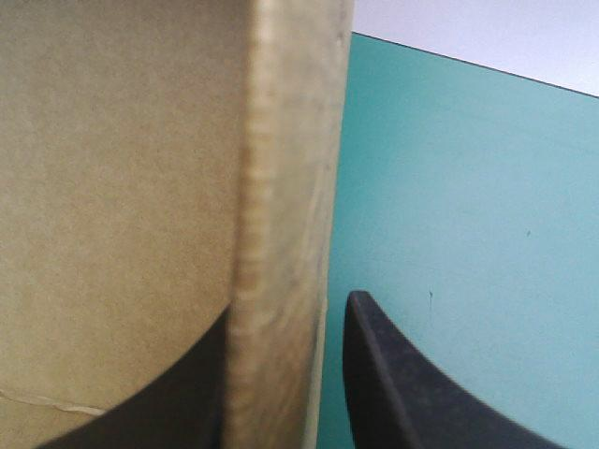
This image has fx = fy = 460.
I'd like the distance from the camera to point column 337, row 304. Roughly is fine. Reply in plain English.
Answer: The camera is 36 centimeters from point column 337, row 304.
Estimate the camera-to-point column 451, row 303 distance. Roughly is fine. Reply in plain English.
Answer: It's 34 centimeters away.
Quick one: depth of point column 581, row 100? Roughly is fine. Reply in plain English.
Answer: Somewhere near 39 centimeters.
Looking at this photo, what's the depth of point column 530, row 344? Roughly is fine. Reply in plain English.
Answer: The depth is 32 centimeters.
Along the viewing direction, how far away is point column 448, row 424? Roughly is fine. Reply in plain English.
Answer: About 7 centimeters from the camera.
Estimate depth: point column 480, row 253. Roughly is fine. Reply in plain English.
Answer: That's 35 centimeters.
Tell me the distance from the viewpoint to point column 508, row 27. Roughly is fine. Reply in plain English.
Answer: Its depth is about 43 centimeters.
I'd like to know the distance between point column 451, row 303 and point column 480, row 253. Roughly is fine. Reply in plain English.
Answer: About 5 centimeters.
